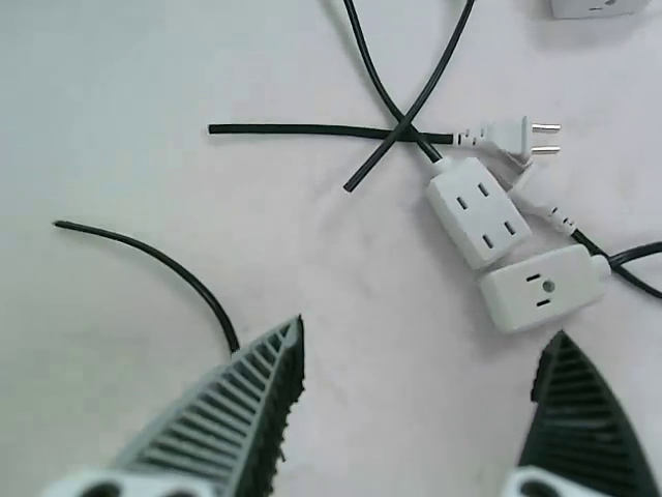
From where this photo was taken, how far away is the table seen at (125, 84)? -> 27 cm
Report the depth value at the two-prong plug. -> 23 cm
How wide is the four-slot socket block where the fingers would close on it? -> 3 cm
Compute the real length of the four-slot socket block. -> 5 cm
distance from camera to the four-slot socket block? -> 22 cm
